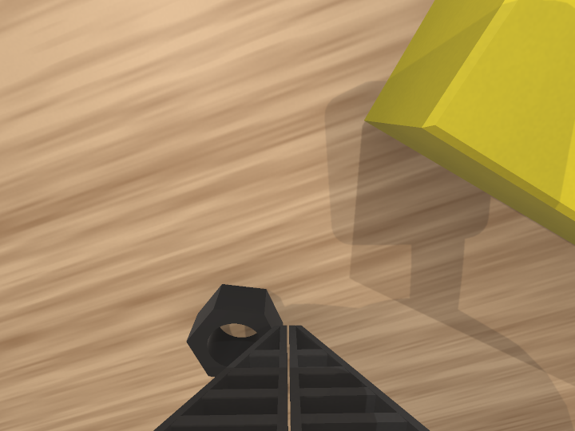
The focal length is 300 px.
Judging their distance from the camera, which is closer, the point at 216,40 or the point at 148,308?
the point at 216,40

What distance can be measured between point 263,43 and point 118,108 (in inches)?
1.68

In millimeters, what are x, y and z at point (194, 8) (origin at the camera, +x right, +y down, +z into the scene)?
(-23, -51, 75)

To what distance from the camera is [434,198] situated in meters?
0.09

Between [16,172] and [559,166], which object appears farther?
[16,172]

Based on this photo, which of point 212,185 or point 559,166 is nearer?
point 559,166

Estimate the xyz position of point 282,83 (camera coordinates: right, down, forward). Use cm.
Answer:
(-0.1, -3.5, 8.1)

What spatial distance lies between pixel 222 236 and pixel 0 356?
95 millimetres

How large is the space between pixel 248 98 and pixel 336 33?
2.8 cm

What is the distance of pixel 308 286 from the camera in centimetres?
10.2

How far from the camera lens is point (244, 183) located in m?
0.09

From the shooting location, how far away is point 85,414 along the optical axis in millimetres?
119

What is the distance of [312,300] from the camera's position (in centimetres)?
10.3

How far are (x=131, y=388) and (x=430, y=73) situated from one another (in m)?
0.14

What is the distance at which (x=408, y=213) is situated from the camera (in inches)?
3.68

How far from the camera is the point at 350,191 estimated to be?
0.09m

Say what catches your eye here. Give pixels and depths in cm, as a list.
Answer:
- nut (230, 310): 8.8 cm

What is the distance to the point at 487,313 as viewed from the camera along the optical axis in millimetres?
106
